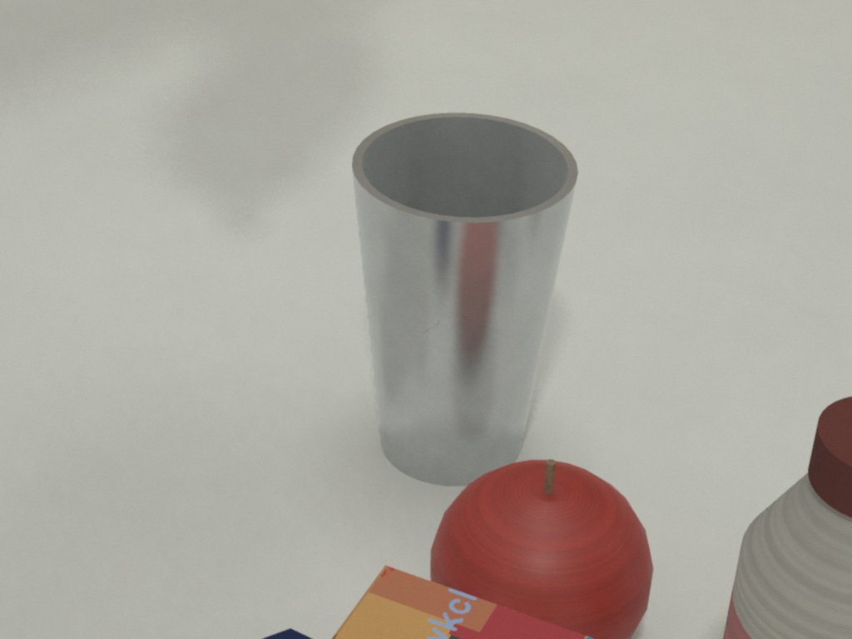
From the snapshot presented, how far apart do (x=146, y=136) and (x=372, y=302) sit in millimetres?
258

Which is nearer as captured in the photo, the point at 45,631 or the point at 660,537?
the point at 45,631

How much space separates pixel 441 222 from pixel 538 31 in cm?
39.0

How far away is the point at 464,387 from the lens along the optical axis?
0.51 m

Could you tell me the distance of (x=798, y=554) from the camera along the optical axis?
0.37 meters

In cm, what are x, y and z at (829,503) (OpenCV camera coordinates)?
(8.8, 4.0, 35.9)

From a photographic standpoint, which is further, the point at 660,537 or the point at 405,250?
the point at 660,537

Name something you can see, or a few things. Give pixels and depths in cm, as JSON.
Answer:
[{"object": "cup", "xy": [458, 283], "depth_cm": 48.4}]

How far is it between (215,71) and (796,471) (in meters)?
0.37

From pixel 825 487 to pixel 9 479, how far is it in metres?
0.28

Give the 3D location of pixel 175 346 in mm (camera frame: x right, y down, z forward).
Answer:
(-91, 10, 599)

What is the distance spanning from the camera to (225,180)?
2.299ft

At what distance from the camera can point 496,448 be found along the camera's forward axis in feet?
1.75

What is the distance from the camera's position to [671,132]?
0.75 m

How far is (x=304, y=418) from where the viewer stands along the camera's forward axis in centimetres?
56.6

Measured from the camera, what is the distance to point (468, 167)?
532 mm

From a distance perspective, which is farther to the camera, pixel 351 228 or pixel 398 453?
pixel 351 228

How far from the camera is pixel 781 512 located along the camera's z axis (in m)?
0.38
